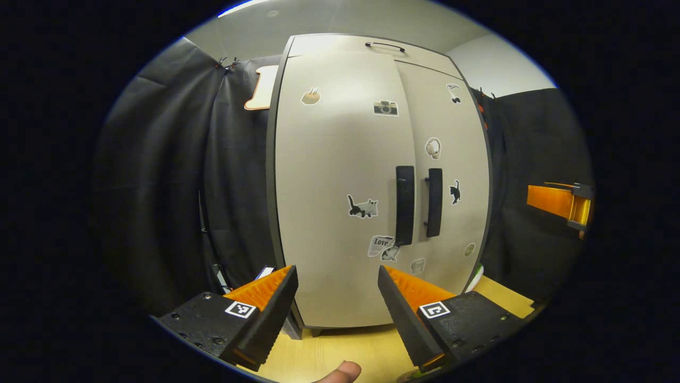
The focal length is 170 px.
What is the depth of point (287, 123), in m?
0.25
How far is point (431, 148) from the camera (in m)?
0.29
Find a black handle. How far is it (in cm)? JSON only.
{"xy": [405, 171], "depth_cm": 26.5}
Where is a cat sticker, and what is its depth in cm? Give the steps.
Location: (364, 210)
Edge pixels: (349, 205), (377, 211)
Span in pixels = √((377 - 349)² + (211 - 205)²) = 29 px
Actual span ≈ 4.8 cm
Distance from the camera = focal length × actual span / span in pixels = 170 × 4.8 / 29 = 28.1 cm
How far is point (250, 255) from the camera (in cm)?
62.8
